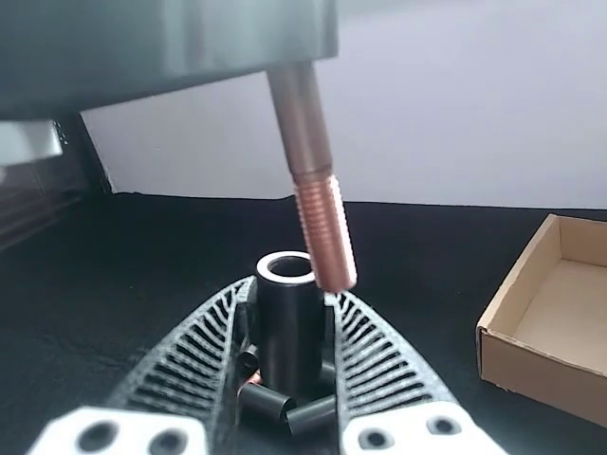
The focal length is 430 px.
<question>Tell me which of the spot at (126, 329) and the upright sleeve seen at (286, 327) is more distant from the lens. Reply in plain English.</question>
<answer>The spot at (126, 329) lies farther out.</answer>
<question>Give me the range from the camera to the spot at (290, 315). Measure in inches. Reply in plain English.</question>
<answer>Estimated at 4.6 inches.</answer>
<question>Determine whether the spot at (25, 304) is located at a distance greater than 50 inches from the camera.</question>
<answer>No</answer>
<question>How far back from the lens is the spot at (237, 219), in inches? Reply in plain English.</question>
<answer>Maybe 24.6 inches.</answer>
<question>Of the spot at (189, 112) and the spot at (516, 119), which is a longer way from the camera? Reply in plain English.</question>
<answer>I think the spot at (189, 112).</answer>
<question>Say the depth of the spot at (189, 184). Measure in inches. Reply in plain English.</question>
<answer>The spot at (189, 184) sits about 28.6 inches away.</answer>
